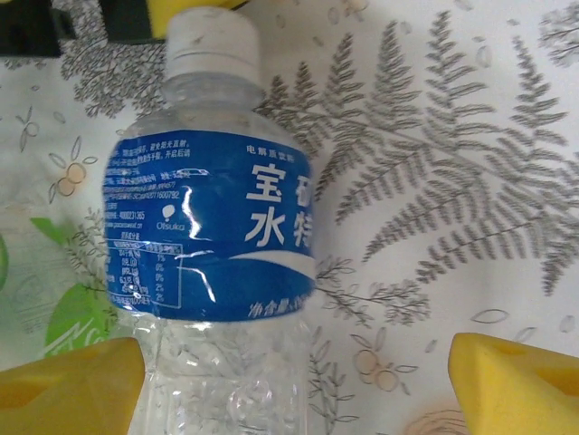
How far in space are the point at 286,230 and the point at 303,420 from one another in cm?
8.5

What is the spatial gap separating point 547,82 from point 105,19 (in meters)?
0.16

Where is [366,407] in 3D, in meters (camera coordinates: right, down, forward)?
(0.030, 0.075, 0.139)

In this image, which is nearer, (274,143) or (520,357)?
(520,357)

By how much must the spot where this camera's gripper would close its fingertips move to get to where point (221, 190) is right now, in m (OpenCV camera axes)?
(-0.020, -0.043, 0.000)

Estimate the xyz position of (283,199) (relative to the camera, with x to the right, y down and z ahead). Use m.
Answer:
(-0.002, -0.005, 0.102)

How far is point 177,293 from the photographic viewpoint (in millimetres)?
92

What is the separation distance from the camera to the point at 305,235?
0.11m

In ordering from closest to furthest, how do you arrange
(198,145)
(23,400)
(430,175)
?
(23,400), (198,145), (430,175)

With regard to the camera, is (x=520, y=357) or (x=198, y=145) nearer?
(x=520, y=357)

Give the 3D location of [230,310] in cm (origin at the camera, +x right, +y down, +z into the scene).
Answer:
(-1.6, 2.4, 9.3)

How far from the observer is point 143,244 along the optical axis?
0.311ft

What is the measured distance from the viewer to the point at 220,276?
0.09m

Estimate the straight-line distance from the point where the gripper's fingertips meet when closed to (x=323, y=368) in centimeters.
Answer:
5.6

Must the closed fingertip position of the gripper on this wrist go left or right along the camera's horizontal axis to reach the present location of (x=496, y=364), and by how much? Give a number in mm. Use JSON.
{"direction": "right", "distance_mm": 42}

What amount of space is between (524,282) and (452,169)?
5.0 centimetres

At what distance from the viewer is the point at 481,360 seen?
0.261ft

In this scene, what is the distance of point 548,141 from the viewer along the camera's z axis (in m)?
0.13

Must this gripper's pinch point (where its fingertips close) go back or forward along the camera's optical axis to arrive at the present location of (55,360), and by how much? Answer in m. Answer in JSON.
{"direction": "back", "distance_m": 0.017}

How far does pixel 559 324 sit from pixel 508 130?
0.244 feet

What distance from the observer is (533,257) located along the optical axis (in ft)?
0.43

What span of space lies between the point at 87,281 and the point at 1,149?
0.252 ft

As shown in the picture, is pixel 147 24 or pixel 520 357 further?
pixel 147 24

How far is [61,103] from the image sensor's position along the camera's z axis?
0.16 m

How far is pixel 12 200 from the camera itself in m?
0.16

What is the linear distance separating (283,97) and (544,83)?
0.327 feet

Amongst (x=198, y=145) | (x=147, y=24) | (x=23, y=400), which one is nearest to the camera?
(x=23, y=400)
